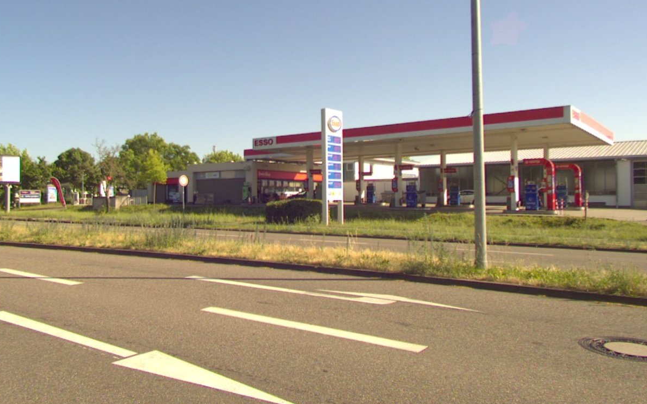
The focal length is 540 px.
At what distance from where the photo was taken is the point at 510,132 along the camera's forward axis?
36587 mm

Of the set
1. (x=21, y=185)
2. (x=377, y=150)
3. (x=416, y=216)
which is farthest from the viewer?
(x=21, y=185)

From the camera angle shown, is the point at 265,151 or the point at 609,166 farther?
the point at 609,166

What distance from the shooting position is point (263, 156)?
171 feet

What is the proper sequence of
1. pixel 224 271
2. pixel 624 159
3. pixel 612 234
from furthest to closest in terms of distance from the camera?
1. pixel 624 159
2. pixel 612 234
3. pixel 224 271

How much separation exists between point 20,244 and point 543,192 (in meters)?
38.9

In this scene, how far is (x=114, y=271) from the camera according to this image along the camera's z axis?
10106mm

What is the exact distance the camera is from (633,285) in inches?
310

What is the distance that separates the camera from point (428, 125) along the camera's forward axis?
119ft

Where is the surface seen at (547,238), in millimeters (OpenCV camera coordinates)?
(7903, 1247, 20800)

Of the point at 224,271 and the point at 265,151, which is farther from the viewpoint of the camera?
the point at 265,151

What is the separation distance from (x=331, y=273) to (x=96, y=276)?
14.2 ft

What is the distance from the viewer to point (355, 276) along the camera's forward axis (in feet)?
31.8

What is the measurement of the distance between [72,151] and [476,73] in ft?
227

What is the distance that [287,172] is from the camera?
57994 mm

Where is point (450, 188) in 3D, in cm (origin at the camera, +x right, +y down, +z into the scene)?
(1065, -117, 4814)

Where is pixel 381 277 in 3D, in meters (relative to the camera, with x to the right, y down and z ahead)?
(0.94, 1.23, 9.38)

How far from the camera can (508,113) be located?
33.6 meters

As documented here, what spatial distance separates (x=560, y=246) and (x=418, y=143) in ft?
69.5

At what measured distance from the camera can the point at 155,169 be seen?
125ft

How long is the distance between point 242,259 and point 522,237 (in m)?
13.8

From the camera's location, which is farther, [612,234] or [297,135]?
[297,135]

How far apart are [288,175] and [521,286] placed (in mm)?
50811
